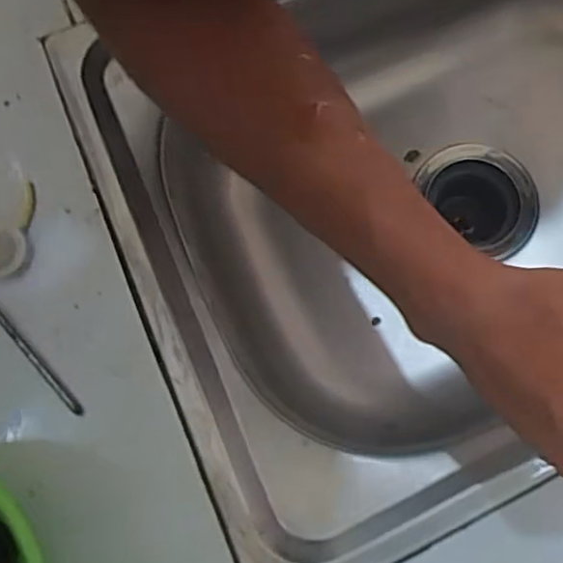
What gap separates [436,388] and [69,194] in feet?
0.962

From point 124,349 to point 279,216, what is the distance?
170 millimetres

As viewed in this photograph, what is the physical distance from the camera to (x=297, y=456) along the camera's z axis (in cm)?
38.0

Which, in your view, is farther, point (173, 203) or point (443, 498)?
point (173, 203)

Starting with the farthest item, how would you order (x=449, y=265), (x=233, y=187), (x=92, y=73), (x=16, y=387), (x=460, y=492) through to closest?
1. (x=233, y=187)
2. (x=92, y=73)
3. (x=16, y=387)
4. (x=460, y=492)
5. (x=449, y=265)

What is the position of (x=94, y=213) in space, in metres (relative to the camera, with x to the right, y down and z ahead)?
(-0.113, -0.045, 0.424)

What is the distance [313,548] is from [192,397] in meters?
0.107

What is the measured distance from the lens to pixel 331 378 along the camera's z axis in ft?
1.564

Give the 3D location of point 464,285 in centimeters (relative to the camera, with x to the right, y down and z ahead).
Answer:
(8.0, 0.1, 26.6)

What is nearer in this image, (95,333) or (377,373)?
(95,333)

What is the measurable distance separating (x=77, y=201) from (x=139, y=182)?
0.039 meters

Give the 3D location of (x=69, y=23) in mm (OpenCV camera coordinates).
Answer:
(-145, -183, 464)

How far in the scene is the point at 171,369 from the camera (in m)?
0.394

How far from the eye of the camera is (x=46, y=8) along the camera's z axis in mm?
465

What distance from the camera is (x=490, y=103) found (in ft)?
1.820

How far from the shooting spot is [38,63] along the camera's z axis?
46.0 cm

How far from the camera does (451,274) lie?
0.884 ft

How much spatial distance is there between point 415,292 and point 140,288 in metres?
0.188

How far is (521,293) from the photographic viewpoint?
10.14 inches

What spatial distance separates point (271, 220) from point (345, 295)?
0.283 feet

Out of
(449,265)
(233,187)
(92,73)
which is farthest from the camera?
(233,187)

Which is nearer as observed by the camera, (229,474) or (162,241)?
(229,474)

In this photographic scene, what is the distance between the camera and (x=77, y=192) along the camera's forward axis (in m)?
0.430
